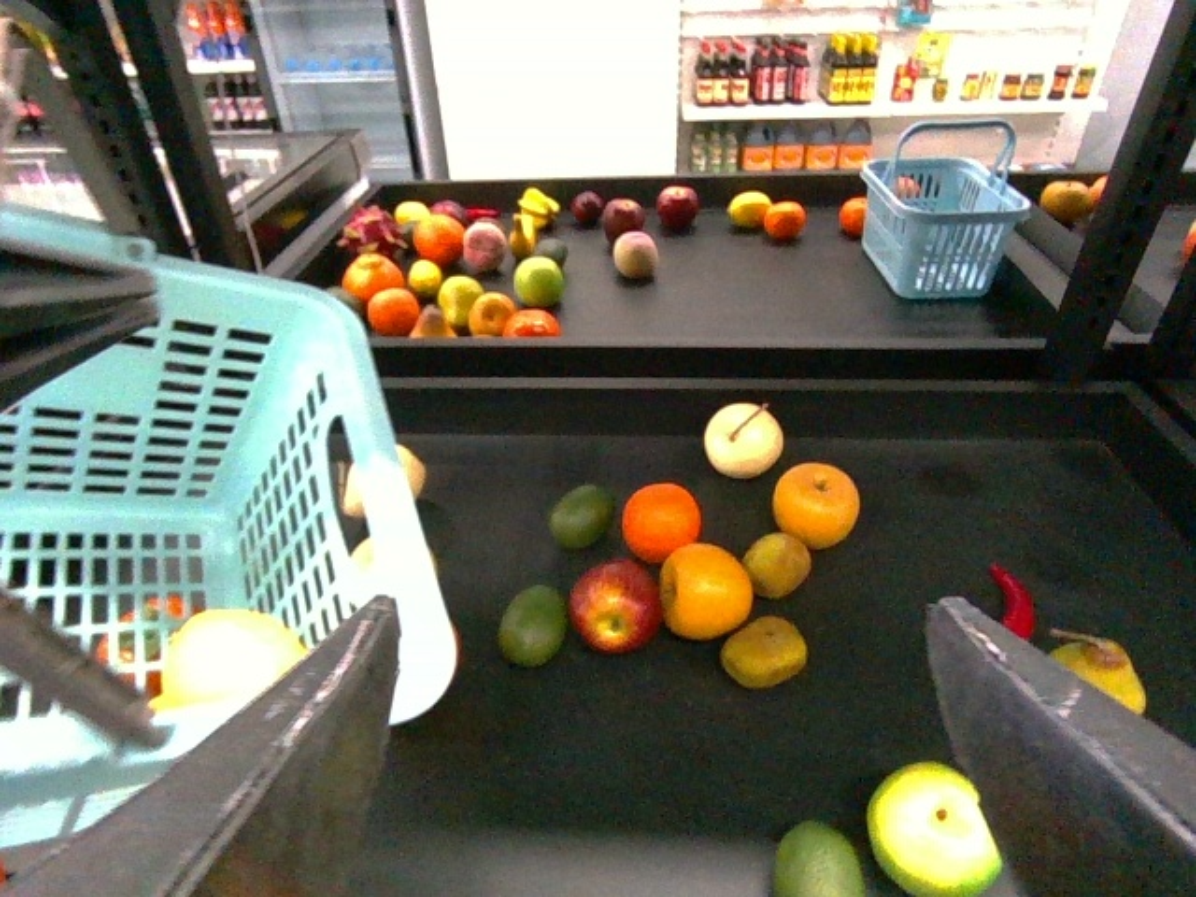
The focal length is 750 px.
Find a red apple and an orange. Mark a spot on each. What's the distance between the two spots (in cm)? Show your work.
Red apple: pixel (617, 606), depth ≈ 65.4 cm
Orange: pixel (703, 591), depth ≈ 66.6 cm
Gap in the image plane ≈ 7.8 cm
Depth gap = 66.6 - 65.4 = 1.2 cm
Distance = sqrt(gap in the image plane^2 + depth gap^2) = sqrt(7.8^2 + 1.2^2) = 7.9 cm
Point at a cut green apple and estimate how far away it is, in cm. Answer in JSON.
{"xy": [927, 830], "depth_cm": 48.3}
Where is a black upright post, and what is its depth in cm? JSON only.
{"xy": [1122, 187], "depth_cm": 76.8}
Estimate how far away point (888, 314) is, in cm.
121.2
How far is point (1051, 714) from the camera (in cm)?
7.7
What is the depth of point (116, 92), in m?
0.792
